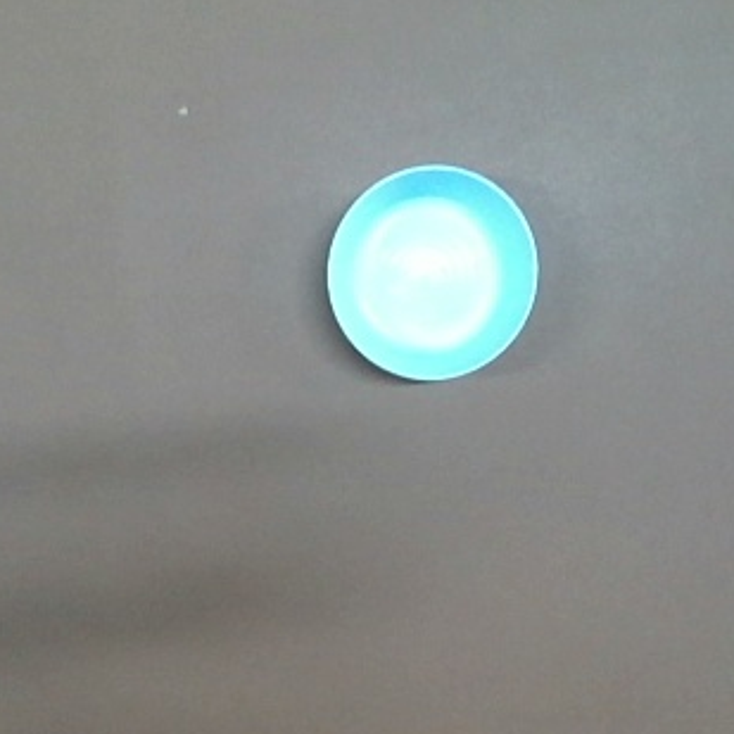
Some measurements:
**Question:** Tell me the width of the blue bowl at column 435, row 252 in the real world. In cm, please.
**Answer:** About 12.1 cm.

**Question:** Checking: how far is the blue bowl at column 435, row 252 from my camera right now (cm)?
**Answer:** About 55.7 cm.

